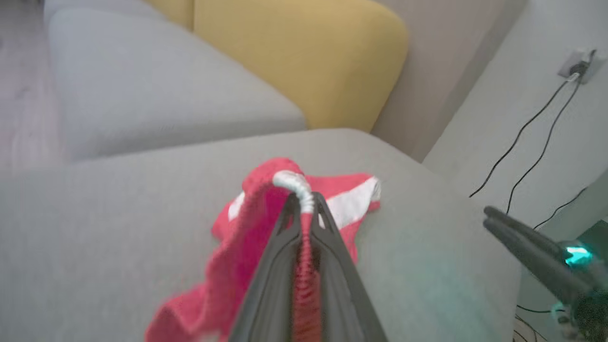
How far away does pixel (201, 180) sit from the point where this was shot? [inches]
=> It's about 11.7 inches away.
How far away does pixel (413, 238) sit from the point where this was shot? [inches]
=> It's about 13.2 inches away.
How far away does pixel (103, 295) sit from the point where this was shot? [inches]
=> It's about 6.6 inches away.
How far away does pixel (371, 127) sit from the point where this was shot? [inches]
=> It's about 37.4 inches away.
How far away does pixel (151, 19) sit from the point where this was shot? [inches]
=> It's about 39.9 inches away.
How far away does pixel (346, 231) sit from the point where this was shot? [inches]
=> It's about 10.1 inches away.
